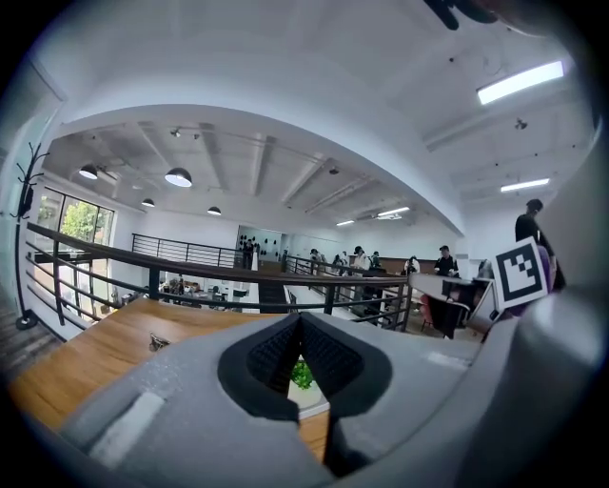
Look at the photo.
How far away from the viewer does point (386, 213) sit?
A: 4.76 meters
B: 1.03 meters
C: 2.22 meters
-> A
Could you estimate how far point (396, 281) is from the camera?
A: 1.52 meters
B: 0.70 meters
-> A
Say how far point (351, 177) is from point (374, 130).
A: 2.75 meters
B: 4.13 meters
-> A
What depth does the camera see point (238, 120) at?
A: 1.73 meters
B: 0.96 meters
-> B
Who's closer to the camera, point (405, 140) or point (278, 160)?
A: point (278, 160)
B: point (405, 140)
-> B
